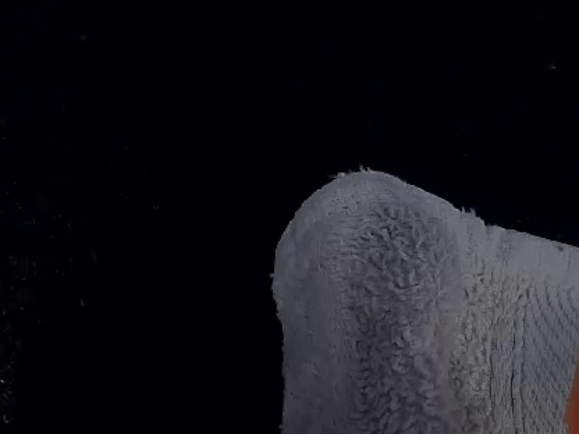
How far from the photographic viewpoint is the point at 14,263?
5.33 inches

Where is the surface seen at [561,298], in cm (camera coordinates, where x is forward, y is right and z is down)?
(13.9, 5.3, 1.5)

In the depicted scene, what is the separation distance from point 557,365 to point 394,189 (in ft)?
0.152

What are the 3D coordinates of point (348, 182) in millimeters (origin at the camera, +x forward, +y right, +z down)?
(132, 10, -6)

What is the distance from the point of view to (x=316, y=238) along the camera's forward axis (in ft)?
0.425

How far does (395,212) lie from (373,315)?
0.018m

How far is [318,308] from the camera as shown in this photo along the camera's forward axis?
0.415ft

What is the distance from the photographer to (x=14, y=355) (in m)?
0.134

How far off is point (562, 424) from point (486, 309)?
27 millimetres

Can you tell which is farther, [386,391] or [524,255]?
[524,255]

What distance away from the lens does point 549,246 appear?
14.2 centimetres

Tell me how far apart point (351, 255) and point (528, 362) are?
0.041 metres

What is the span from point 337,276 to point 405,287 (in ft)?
0.037

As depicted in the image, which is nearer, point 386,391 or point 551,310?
point 386,391

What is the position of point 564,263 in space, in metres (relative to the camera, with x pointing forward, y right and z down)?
(0.141, 0.054, 0.009)

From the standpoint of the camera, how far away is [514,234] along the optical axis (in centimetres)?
14.2

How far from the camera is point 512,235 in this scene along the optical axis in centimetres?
14.2

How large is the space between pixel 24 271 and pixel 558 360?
10.2 cm

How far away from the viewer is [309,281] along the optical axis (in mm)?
129

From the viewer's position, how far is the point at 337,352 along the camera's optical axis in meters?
0.122
